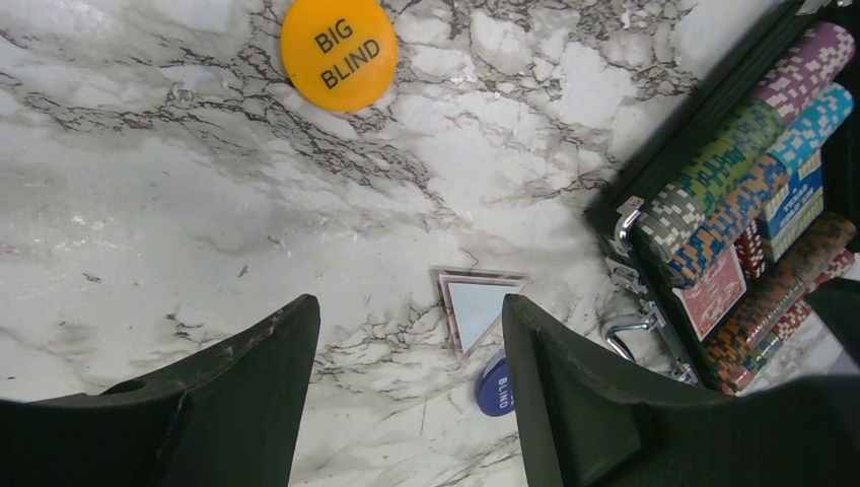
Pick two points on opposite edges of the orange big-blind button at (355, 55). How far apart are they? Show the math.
Real size ≈ 4.7 cm
Opposite edges: (282, 55), (397, 55)
Size in pixels = 397 - 282 = 115 px
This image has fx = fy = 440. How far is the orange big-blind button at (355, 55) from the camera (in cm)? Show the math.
Distance from the camera = focal length × real size / size in pixels = 440 × 4.7 / 115 = 18.0 cm
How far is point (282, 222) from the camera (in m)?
0.199
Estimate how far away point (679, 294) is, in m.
0.327
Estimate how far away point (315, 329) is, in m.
0.142
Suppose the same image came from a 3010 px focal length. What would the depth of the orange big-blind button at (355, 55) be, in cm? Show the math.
Distance from the camera = focal length × real size / size in pixels = 3010 × 4.7 / 115 = 123.0 cm
